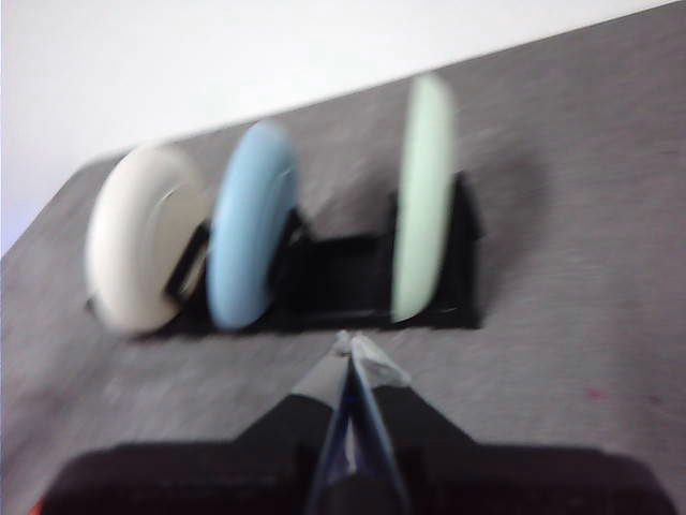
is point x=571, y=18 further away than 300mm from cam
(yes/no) yes
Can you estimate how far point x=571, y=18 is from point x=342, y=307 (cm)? About 50.3cm, straight-line.
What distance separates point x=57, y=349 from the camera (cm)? Estimated at 62.4cm.
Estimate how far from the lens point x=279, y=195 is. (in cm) Looks like 42.8cm.
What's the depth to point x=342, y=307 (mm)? 480mm, roughly.
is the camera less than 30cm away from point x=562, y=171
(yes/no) no
